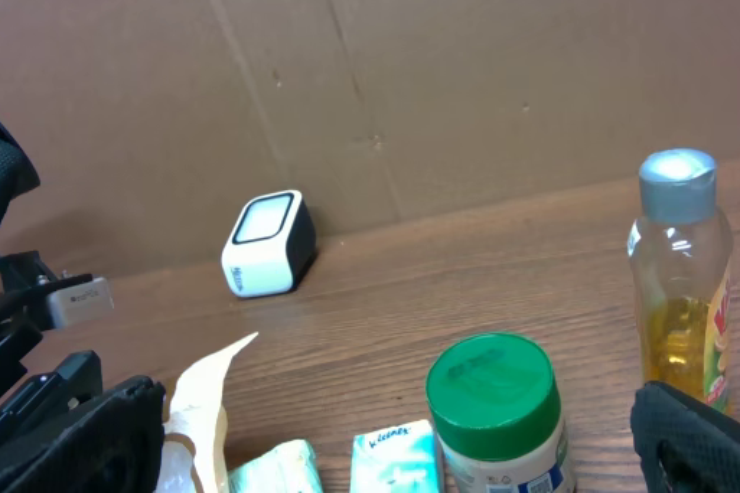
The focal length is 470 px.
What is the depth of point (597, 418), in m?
0.29
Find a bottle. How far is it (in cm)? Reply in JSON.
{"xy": [678, 245], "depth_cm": 21.1}
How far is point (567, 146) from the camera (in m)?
0.58
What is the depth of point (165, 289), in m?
0.68
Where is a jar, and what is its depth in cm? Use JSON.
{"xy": [492, 389], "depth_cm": 22.9}
